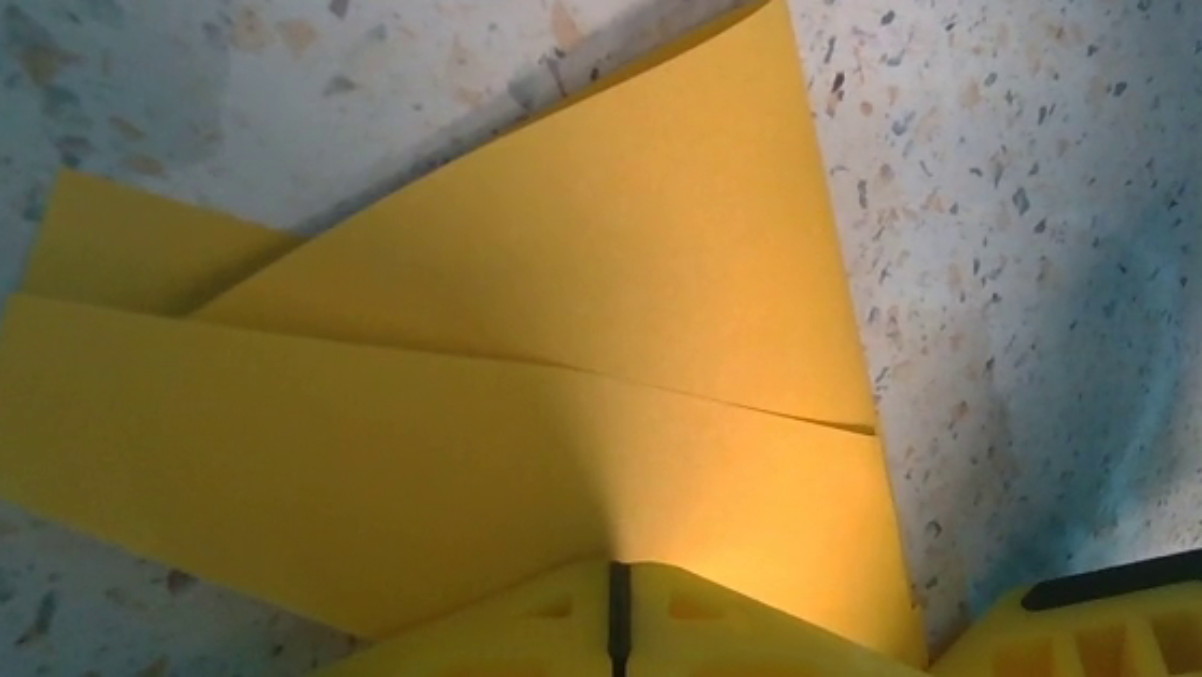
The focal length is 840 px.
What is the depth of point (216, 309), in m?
0.06
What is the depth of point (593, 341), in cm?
8.3
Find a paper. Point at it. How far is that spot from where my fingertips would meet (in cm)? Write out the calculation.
Where the fingertips would meet: at (620, 604), depth ~ 9.3 cm
Paper: at (636, 242), depth ~ 8.3 cm
Forward = object depth - fingertip depth = 8.3 - 9.3 = -1.0 cm
Right of the fingertips ~ 0.1 cm
Down from the fingertips ~ -4.0 cm
Distance = sqrt(forward**2 + right**2 + down**2) = sqrt((-1.0)**2 + 0.1**2 + (-4.0)**2) = 4.1 cm
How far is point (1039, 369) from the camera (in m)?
0.14
